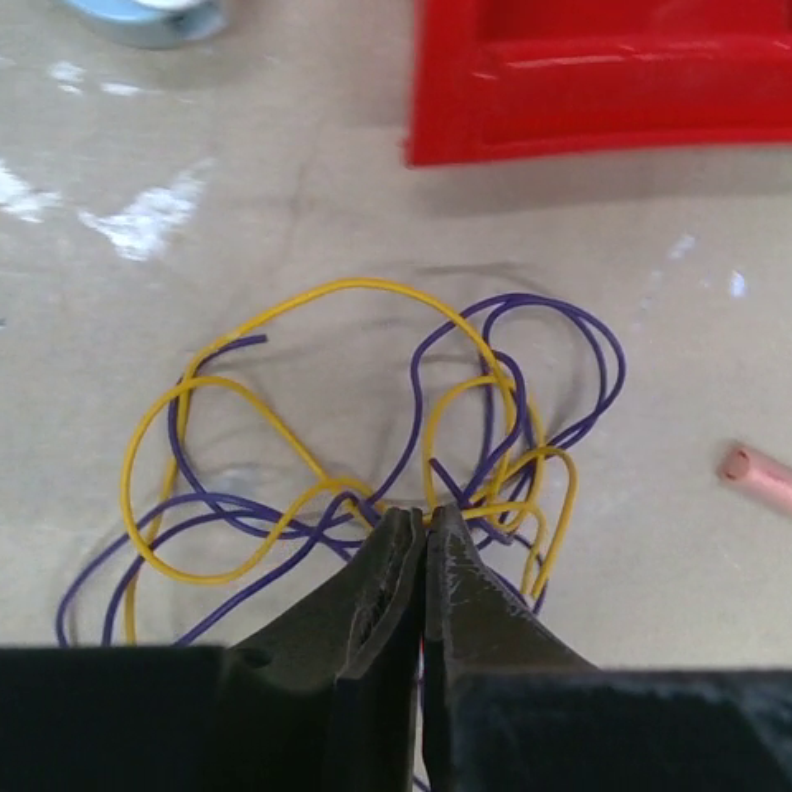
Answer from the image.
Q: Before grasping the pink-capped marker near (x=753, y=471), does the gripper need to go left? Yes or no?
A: no
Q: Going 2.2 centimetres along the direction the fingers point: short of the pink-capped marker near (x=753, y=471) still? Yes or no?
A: yes
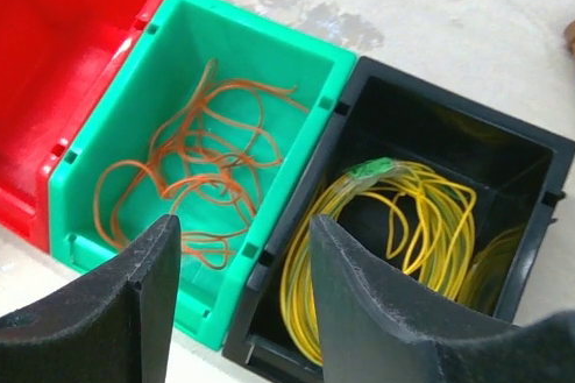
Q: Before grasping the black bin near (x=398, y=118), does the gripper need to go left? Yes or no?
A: no
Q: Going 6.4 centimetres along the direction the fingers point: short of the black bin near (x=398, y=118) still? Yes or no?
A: yes
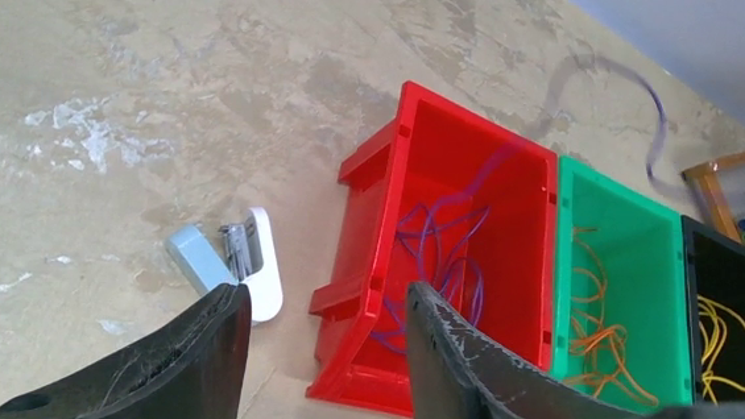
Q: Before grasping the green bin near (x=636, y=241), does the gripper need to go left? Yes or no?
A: no
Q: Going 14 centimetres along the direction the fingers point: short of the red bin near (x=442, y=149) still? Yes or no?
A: yes
